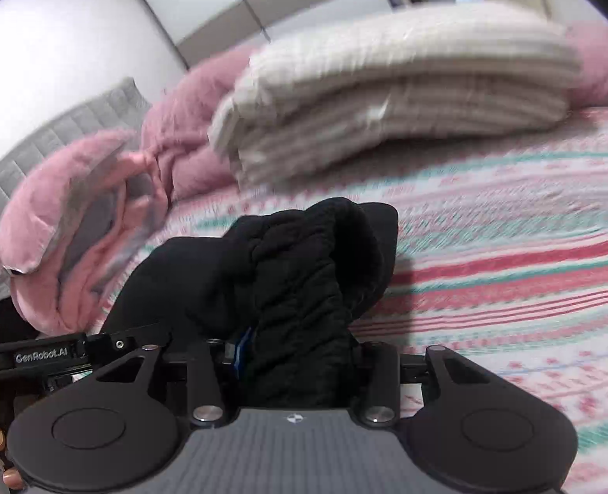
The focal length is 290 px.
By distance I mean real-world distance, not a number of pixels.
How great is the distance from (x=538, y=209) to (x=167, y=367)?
31.3 cm

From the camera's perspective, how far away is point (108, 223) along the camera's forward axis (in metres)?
0.537

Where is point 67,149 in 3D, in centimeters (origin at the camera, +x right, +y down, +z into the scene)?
(-51.2, -22.3, 44.9)

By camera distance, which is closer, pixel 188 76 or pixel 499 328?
pixel 499 328

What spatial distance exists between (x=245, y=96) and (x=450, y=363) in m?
0.393

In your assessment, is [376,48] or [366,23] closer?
[376,48]

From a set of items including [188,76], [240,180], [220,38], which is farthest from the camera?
[220,38]

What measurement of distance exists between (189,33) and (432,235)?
2.415 m

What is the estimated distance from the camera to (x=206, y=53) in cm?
180.5

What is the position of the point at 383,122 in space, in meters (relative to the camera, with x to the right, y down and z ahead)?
(0.095, -0.148, 0.312)

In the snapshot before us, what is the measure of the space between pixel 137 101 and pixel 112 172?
1.311m

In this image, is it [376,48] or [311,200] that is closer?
[376,48]

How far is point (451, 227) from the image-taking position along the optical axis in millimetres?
253

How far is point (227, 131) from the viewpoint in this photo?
43.0 centimetres

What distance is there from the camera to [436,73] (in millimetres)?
272

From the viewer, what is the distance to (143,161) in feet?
2.131

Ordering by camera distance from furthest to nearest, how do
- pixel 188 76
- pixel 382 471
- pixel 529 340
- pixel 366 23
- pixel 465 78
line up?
pixel 188 76, pixel 366 23, pixel 465 78, pixel 529 340, pixel 382 471

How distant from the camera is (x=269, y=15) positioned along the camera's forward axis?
1.513m

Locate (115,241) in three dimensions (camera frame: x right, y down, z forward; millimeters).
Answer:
(-420, -17, 550)

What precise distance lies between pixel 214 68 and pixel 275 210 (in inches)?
21.15

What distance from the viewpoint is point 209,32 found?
1670mm

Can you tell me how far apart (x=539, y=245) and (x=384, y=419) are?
9.22 inches

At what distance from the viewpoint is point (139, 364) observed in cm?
7.5
